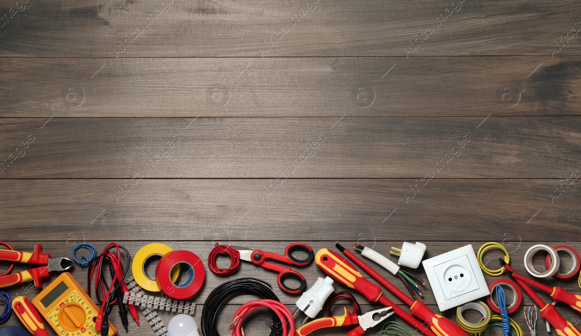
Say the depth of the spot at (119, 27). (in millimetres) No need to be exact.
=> 811 millimeters
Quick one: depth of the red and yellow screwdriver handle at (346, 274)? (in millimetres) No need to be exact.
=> 693 millimeters
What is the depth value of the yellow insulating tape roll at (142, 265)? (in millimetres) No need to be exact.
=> 705 millimeters
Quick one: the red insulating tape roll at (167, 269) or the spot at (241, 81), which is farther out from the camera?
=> the spot at (241, 81)
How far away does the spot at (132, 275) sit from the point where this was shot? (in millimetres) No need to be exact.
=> 715 millimeters
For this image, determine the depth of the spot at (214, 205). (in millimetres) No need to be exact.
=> 747 millimeters
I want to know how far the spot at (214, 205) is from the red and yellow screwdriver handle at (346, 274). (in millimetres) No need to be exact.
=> 242 millimeters
